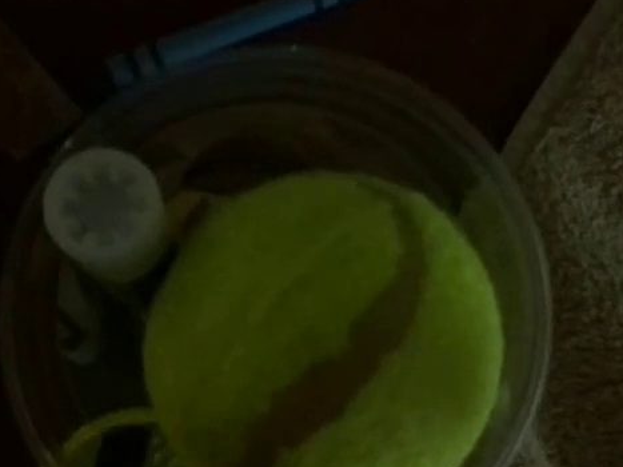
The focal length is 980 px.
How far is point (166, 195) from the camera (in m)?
0.167
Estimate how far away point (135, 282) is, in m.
0.163
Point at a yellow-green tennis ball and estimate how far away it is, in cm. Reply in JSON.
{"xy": [320, 351], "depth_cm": 14.9}
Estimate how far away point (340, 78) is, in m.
0.166
